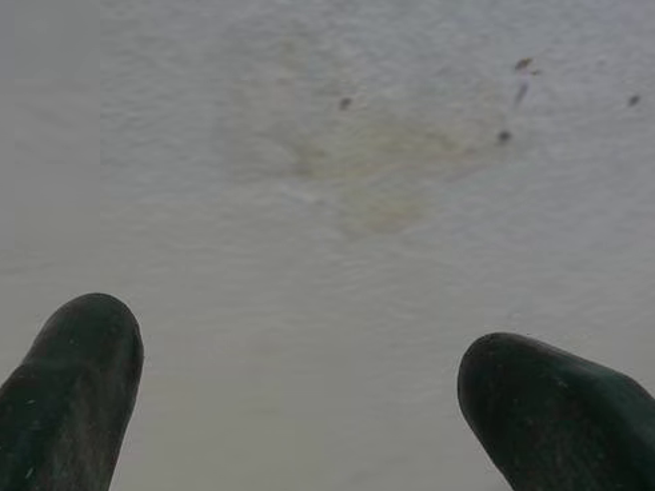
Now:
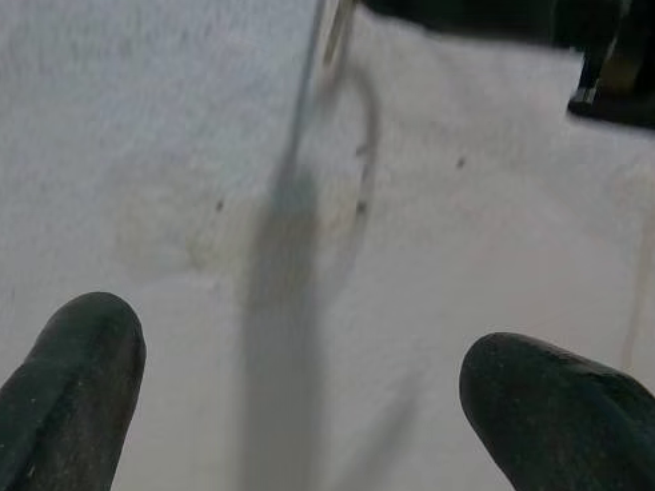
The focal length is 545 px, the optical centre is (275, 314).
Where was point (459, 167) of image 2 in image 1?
[630, 105]
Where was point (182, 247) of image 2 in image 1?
[290, 147]
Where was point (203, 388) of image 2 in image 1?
[277, 319]
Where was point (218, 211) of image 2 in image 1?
[342, 109]
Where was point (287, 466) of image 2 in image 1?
[347, 423]
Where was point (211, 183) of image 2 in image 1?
[341, 72]
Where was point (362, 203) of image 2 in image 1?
[507, 131]
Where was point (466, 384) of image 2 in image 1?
on the gripper
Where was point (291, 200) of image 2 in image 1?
[427, 112]
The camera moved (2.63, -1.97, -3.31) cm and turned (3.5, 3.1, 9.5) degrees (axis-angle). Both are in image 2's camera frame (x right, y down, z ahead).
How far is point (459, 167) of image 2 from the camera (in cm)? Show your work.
In image 1: (630, 105)
Lens distortion: small
Without the rotation = (630, 105) rotated by (-3.5, -3.1, -9.5) degrees = (548, 98)
Disparity in x = 548 − 459 = 89 px
Pixels from centre = 548 − 275 = 273 px
Depth = (focal length × move right − pixels from centre × move ahead) ÷ disparity = (545 × 2.63 − 273 × (-3.31)) ÷ 89 = (1433.35 − (-903.63)) ÷ 89 = 2336.98 ÷ 89 = 26.3 cm
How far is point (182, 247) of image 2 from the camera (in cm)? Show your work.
In image 1: (290, 147)
Lens distortion: small
Without the rotation = (290, 147) rotated by (-3.5, -3.1, -9.5) degrees = (236, 185)
Disparity in y = 185 − 247 = -62 px
Pixels from centre = 185 − 314 = -129 px
Depth = (focal length × move down − pixels from centre × move ahead) ÷ disparity = (545 × (-1.97) − (-129) × (-3.31)) ÷ (-62) = (-1073.65 − 426.99) ÷ (-62) = -1500.64 ÷ (-62) = 24.2 cm
